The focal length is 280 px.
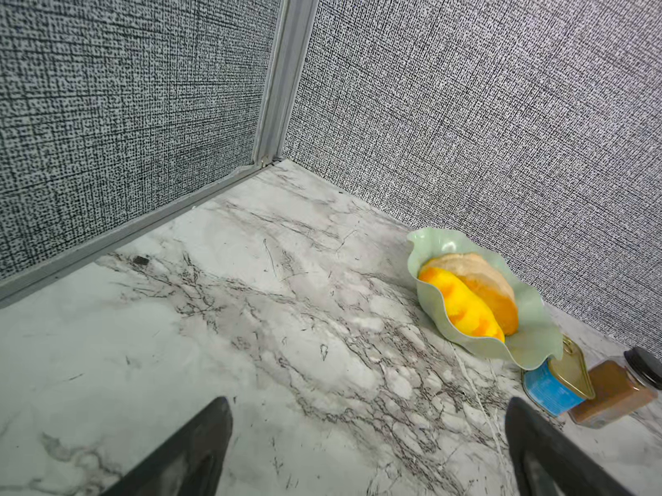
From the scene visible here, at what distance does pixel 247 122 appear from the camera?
517mm

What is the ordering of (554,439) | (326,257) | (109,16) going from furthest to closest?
(326,257) > (109,16) > (554,439)

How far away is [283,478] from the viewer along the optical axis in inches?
7.12

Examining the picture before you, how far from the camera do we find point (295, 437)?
0.200 metres

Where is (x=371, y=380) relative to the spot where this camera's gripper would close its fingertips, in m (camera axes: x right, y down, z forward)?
(0.028, 0.064, 0.161)

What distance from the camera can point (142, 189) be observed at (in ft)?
1.224

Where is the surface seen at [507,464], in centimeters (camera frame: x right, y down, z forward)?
(16.3, 18.8, 23.6)

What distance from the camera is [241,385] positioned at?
216 mm

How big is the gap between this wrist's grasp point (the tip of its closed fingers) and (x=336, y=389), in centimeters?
15.6

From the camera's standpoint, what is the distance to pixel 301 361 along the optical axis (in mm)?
246

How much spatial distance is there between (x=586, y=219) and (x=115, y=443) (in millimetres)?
697

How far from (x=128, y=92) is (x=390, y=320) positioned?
35.3 cm

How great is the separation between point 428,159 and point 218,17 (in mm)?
375

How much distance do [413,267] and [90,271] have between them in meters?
0.310

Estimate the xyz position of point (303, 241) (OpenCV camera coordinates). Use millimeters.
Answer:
(-34, -8, 377)

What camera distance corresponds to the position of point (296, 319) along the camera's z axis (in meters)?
0.277

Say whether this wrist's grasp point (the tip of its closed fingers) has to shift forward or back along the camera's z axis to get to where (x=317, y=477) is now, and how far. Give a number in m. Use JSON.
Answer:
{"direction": "forward", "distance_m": 0.092}

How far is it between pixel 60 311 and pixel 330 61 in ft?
1.598

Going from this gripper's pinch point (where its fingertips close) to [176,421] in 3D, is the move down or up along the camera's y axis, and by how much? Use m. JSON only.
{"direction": "down", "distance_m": 0.052}

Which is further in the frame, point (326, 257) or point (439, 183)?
point (439, 183)

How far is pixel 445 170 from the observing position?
1.690 ft

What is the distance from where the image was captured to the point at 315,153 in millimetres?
581

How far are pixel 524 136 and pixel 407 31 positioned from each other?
259mm

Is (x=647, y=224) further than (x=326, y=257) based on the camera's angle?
Yes

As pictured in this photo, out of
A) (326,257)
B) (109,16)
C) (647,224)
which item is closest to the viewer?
(109,16)

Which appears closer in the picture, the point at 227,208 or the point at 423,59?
the point at 227,208

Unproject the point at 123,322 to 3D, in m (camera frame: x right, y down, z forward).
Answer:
(-0.152, 0.052, 0.224)
